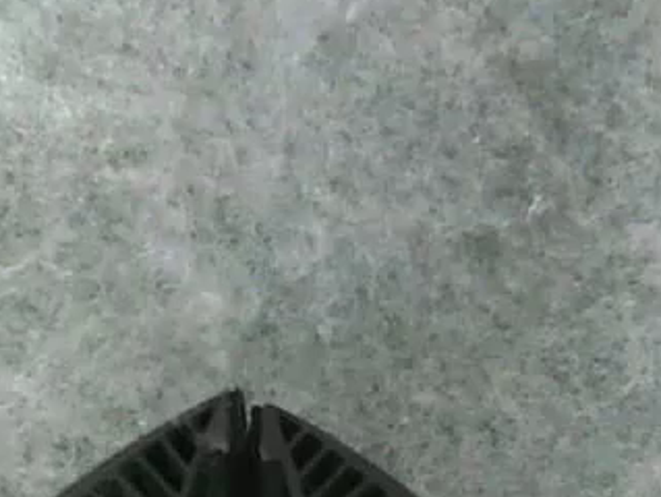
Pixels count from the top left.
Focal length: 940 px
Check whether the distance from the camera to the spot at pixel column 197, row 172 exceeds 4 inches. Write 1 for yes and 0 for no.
1
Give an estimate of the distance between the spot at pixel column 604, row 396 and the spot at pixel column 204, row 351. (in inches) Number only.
2.3
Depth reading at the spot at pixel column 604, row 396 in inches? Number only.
5.4
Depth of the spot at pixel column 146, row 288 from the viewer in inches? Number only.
5.2
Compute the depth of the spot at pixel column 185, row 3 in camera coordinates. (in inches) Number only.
5.4
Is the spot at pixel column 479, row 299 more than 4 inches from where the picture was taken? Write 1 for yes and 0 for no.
1
